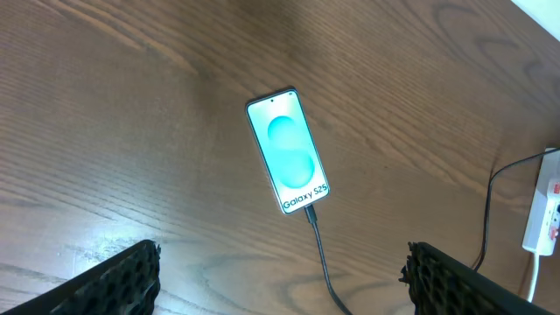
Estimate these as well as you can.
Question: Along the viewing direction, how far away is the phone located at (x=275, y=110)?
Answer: It's about 34.8cm away.

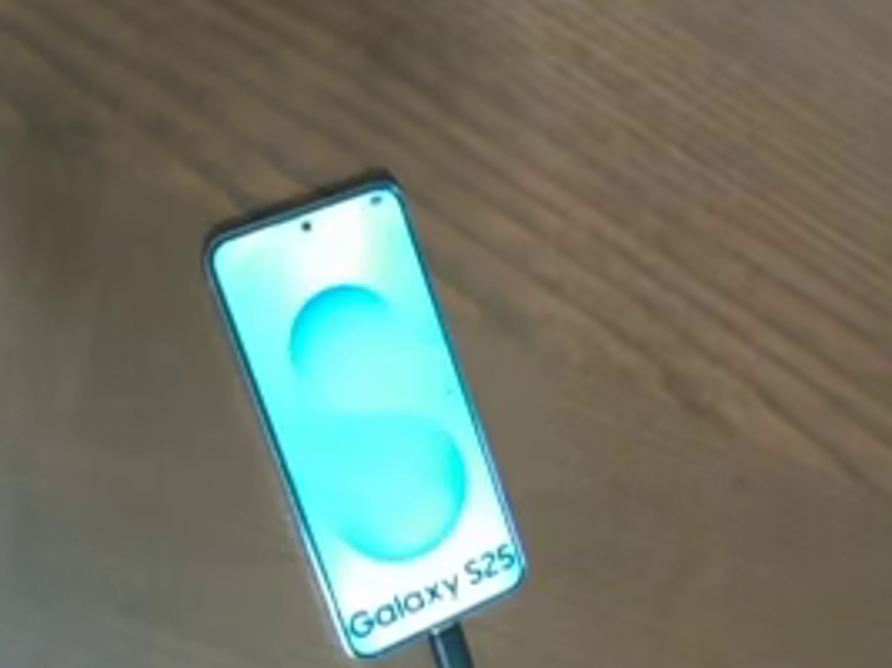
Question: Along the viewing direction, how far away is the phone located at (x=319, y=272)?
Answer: It's about 34.8cm away.

